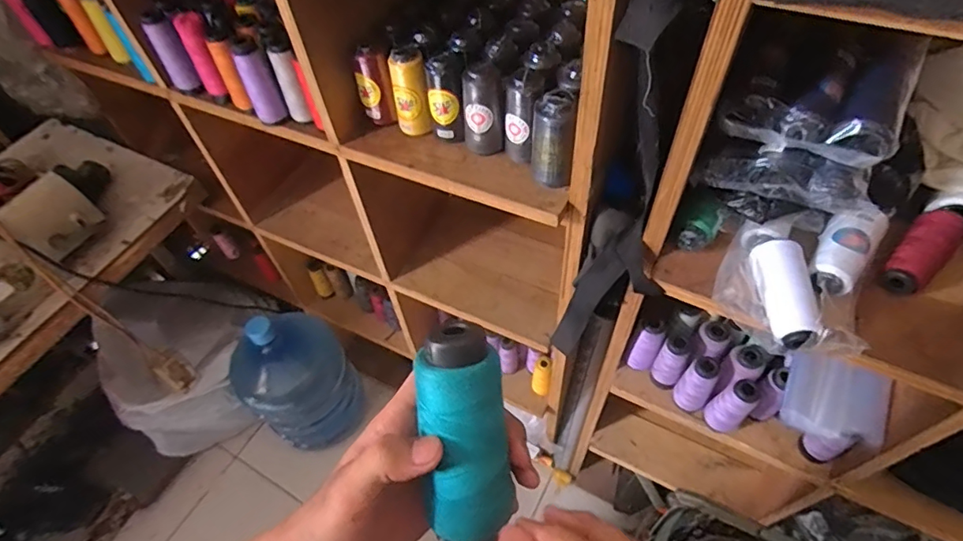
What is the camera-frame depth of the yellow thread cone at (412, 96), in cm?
64.3
